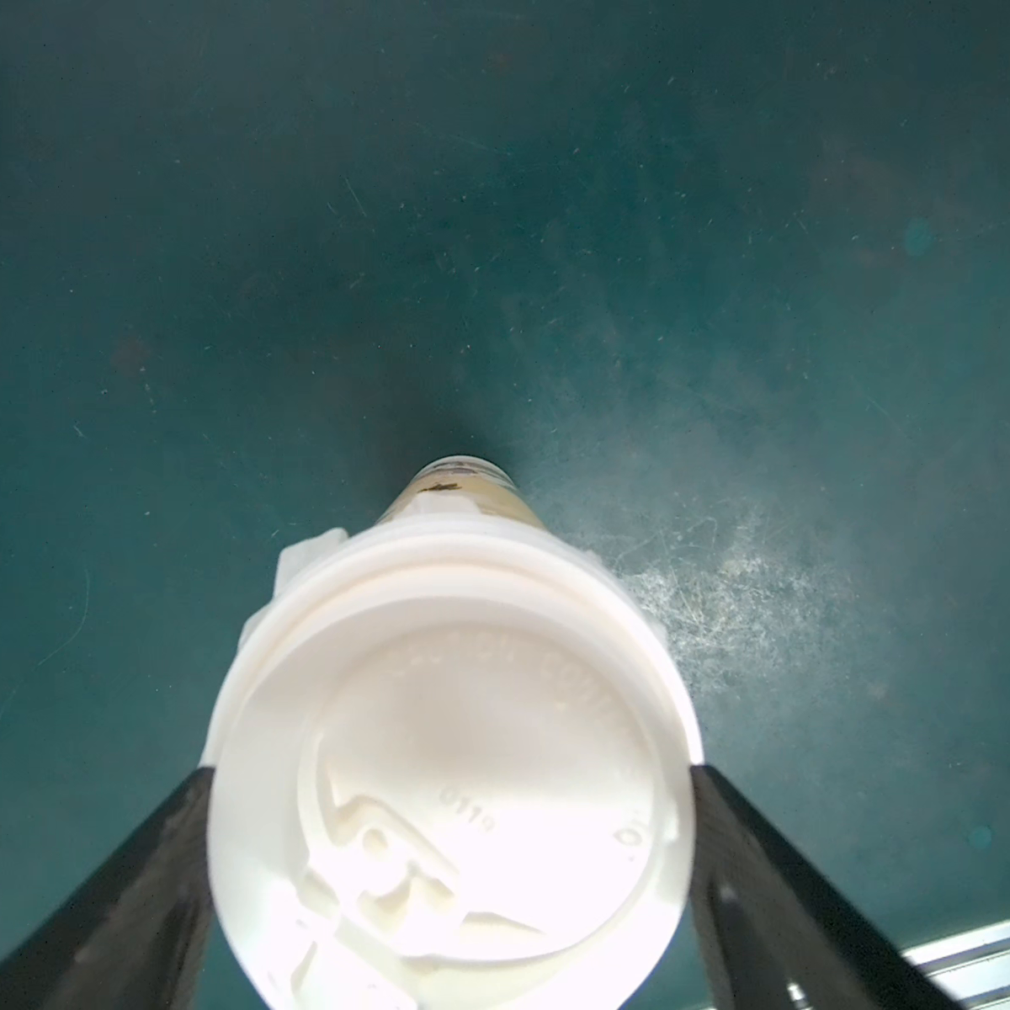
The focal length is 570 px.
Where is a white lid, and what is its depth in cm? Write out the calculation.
Position in the image: (456, 734)
Edge pixels: (212, 762), (693, 762)
Apparent size = 693 − 212 = 481 px
Actual size ≈ 7.6 cm
Depth = focal length × actual size / apparent size = 570 × 7.6 / 481 = 9.0 cm
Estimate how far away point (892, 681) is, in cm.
27.4
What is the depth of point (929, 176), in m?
0.229
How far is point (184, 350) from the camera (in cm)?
25.3
